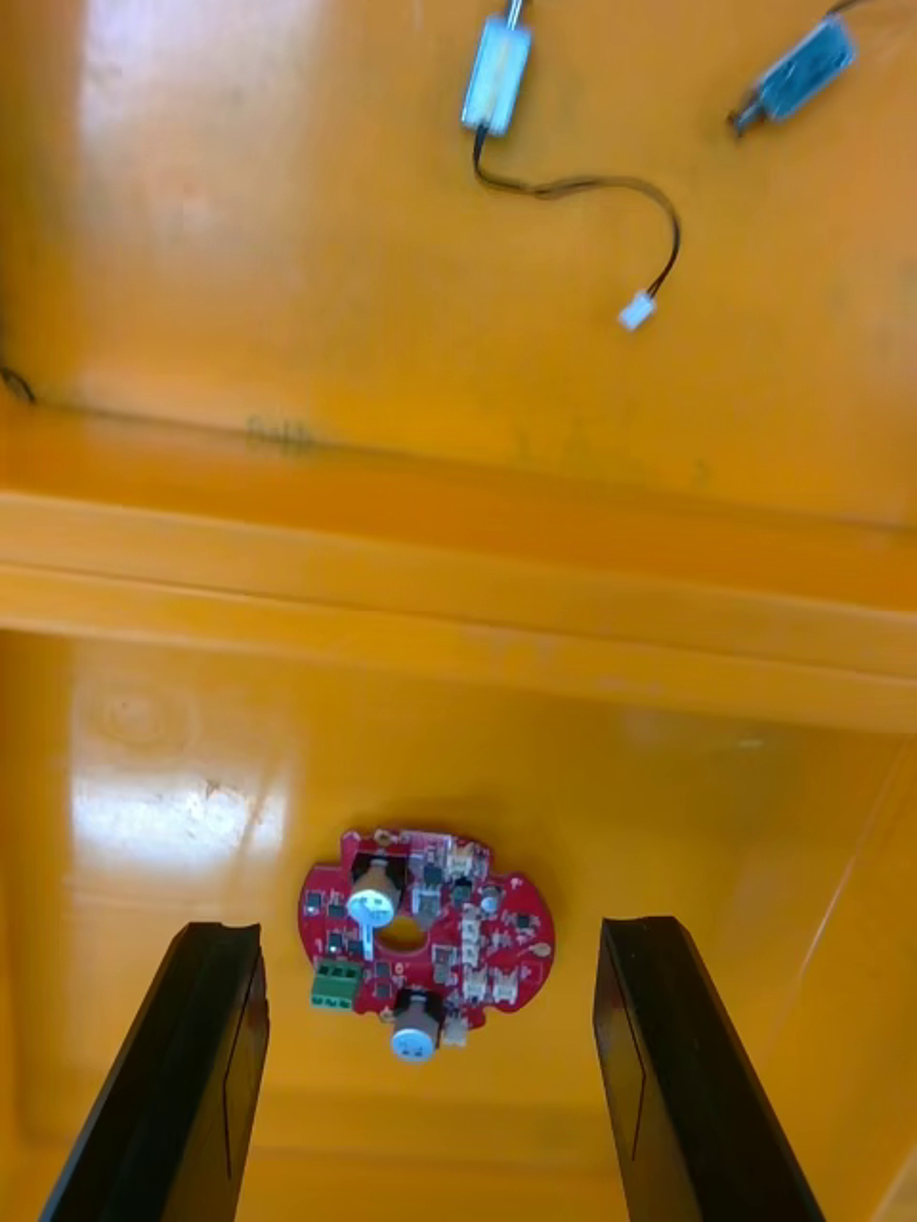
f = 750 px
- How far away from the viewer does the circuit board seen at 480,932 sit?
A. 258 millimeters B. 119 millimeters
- A. 258 millimeters
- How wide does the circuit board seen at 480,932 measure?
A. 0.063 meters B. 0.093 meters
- B. 0.093 meters
